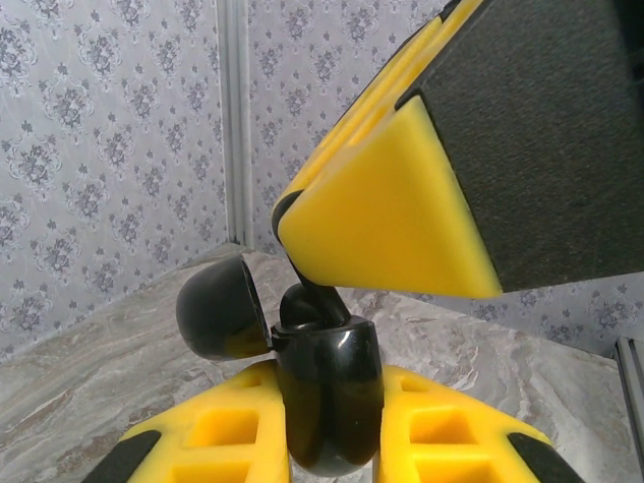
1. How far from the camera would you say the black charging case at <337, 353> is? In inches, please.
2.8
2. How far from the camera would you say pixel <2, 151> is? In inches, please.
18.7
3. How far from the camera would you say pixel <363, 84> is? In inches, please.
26.4
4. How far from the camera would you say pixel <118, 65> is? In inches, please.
22.7
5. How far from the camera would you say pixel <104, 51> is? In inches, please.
21.8
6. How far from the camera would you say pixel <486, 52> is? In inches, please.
2.2
